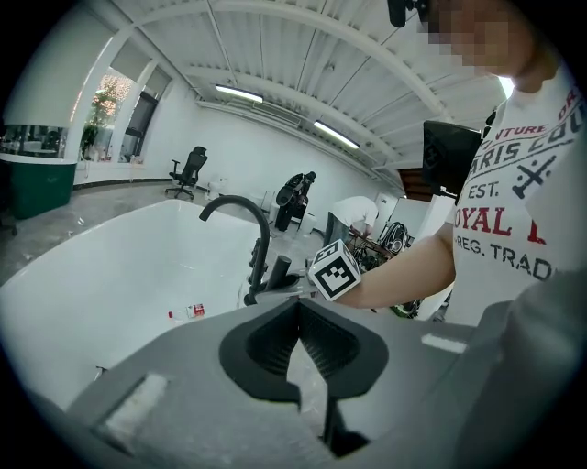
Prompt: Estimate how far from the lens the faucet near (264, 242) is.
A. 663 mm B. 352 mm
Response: B. 352 mm

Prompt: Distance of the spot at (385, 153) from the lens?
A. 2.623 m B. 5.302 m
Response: A. 2.623 m

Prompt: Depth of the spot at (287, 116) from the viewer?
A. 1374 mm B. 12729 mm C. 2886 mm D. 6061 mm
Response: C. 2886 mm

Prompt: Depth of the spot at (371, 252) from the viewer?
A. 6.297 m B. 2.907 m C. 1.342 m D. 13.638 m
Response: B. 2.907 m

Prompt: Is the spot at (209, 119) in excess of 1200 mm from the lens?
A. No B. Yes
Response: B. Yes

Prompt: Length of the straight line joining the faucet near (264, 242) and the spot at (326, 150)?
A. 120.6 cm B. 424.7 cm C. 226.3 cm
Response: B. 424.7 cm

